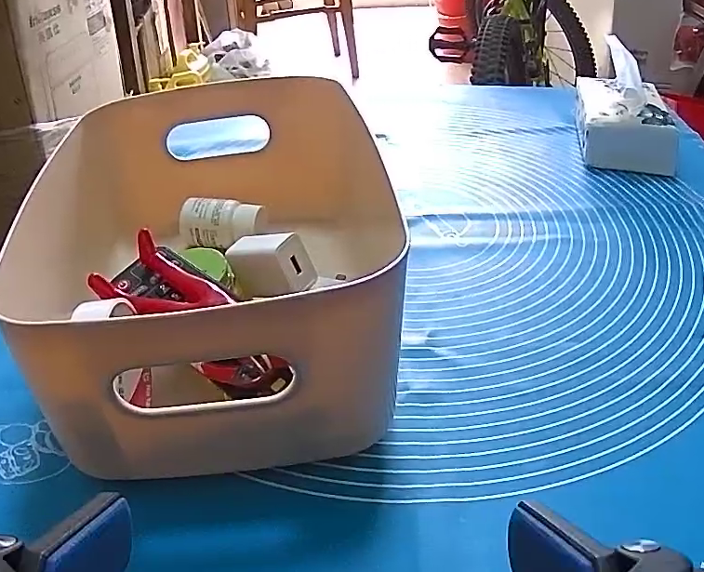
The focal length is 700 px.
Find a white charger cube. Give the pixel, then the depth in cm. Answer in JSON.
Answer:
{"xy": [271, 265], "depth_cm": 39.3}

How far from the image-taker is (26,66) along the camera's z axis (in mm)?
1012

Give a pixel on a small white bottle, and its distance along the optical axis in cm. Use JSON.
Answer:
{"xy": [216, 218], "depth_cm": 49.8}

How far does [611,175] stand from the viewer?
605 mm

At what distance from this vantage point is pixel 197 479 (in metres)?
0.339

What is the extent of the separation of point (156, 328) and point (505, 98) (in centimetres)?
61.5

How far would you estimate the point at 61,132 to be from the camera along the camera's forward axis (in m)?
1.138

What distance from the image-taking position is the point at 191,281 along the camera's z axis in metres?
0.373

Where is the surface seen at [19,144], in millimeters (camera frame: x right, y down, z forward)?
(-571, -254, 1091)

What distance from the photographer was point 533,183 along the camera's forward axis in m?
0.593

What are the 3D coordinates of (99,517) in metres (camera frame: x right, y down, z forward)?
(-0.047, 0.043, 0.119)

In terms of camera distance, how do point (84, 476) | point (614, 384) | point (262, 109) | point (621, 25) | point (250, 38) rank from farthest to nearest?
point (250, 38)
point (621, 25)
point (262, 109)
point (614, 384)
point (84, 476)

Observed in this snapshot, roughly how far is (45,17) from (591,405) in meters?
1.087

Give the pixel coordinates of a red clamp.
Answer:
[178,303]

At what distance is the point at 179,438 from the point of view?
30.9cm

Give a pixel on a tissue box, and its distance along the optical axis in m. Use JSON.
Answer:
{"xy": [626, 124], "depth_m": 0.584}

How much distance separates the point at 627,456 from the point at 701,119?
3.479 feet

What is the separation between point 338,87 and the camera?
48.3 centimetres

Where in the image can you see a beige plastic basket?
(63,292)

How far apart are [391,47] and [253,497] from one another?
8.066 ft

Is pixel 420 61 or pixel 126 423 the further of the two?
pixel 420 61

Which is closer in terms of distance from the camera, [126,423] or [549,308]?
[126,423]

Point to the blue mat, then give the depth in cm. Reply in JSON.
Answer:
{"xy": [584, 329], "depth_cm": 42.3}
